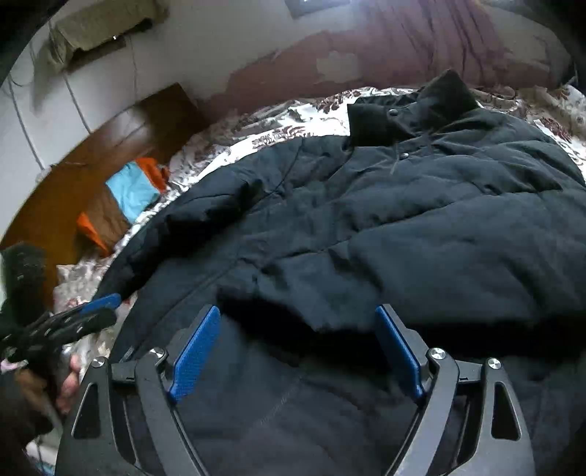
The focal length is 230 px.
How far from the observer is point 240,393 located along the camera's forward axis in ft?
0.456

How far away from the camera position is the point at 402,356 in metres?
0.074

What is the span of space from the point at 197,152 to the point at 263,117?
1.467ft

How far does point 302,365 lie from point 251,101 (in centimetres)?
135.8

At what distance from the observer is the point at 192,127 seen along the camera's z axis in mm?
1180

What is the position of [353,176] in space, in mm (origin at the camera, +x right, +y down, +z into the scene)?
(82, -98, 295)

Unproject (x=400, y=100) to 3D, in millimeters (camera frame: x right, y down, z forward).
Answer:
(187, -262, 304)

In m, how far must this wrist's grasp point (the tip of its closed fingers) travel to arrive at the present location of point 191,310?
0.147

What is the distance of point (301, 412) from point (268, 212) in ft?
0.840

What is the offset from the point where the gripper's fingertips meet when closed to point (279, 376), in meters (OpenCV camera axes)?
(-0.013, 0.060, 0.019)

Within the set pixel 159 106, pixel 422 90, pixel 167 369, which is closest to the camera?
pixel 167 369

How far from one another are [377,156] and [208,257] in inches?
10.81

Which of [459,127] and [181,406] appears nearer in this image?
[181,406]

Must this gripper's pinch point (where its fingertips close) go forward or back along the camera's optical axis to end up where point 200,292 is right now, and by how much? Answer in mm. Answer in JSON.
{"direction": "forward", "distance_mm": 105}

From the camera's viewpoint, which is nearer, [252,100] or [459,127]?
[459,127]

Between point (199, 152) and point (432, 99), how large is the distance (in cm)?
111.1

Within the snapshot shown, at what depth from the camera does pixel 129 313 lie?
219 millimetres

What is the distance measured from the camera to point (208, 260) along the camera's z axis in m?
0.261

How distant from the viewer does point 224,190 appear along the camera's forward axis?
282mm

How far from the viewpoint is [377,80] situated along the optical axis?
761 mm

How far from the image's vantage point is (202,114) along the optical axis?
4.085 ft

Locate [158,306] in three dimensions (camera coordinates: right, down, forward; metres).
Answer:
(-0.160, 0.070, 0.222)

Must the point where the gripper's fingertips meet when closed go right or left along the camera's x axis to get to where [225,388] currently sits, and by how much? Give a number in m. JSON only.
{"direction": "left", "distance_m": 0.055}

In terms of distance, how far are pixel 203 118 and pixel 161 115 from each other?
0.328m

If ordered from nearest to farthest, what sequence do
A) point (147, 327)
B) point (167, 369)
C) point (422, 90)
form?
1. point (167, 369)
2. point (147, 327)
3. point (422, 90)

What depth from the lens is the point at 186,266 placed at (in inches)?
10.01

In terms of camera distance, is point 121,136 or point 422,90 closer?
point 422,90
